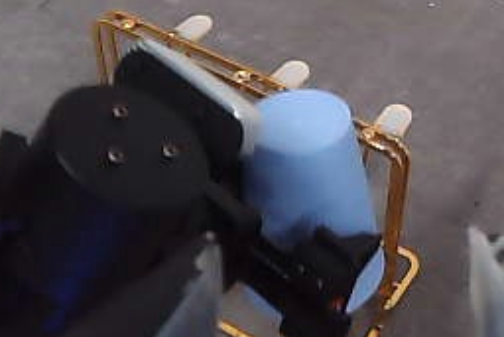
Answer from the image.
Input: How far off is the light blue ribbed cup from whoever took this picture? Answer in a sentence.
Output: The camera is 35.0 centimeters from the light blue ribbed cup.
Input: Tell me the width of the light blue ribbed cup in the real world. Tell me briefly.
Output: Around 4.9 centimeters across.
